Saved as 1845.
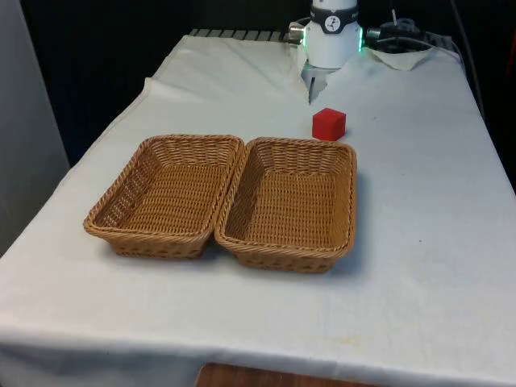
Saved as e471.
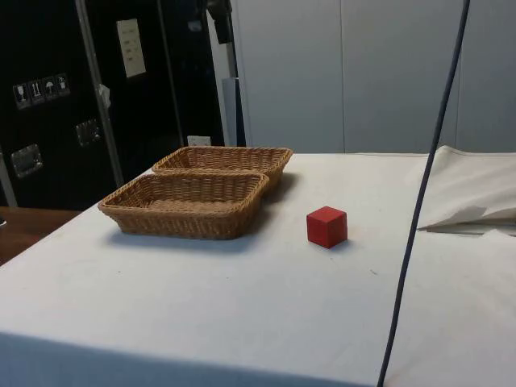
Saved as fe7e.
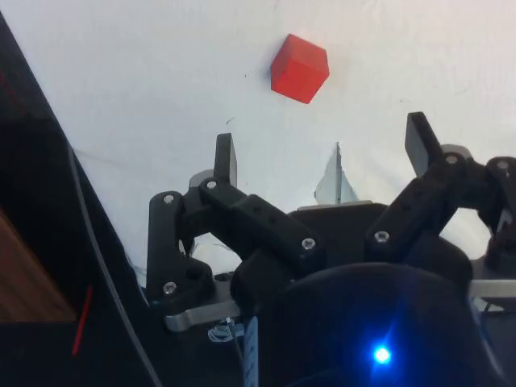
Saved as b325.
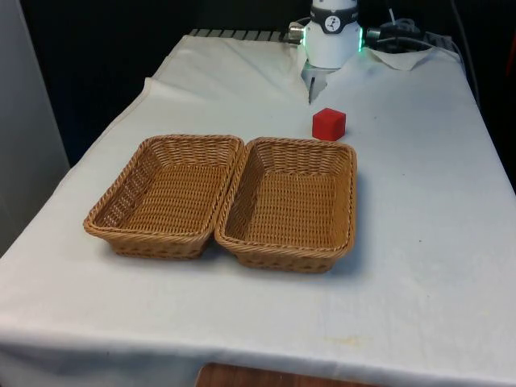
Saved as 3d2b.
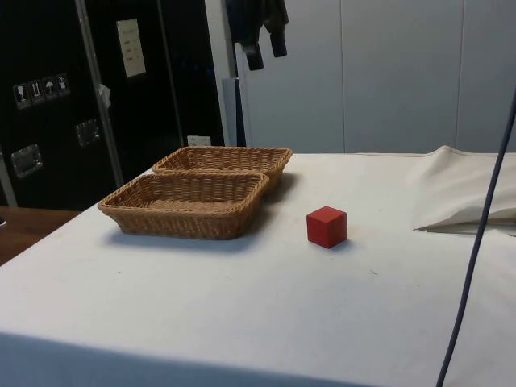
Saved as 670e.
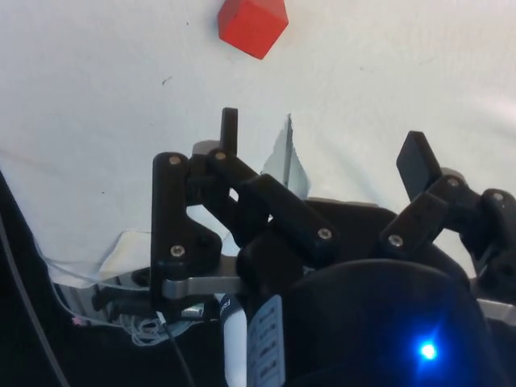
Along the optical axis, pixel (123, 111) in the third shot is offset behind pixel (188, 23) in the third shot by 3.8 in.
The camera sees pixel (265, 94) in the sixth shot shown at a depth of 23.0 in.
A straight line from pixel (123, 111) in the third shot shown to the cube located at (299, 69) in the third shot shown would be 9.9 in long.
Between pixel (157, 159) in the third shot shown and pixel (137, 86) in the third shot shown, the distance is 5.0 in.
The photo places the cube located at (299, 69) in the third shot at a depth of 21.1 in.
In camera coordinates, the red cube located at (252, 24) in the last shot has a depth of 18.2 in.
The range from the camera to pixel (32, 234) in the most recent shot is 30.2 in.
